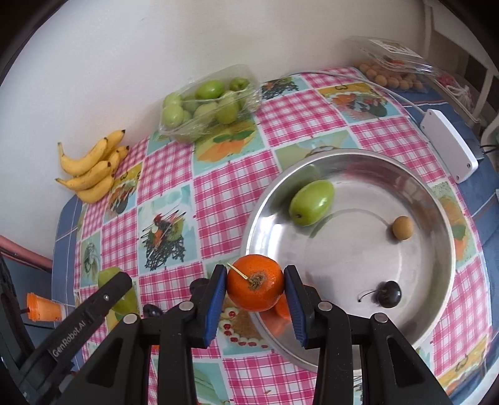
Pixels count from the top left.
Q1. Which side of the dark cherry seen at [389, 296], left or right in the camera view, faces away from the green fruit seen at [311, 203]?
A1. right

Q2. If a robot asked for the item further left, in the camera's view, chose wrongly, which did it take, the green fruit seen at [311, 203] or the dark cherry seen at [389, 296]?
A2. the dark cherry

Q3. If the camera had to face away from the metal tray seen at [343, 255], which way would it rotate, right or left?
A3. left

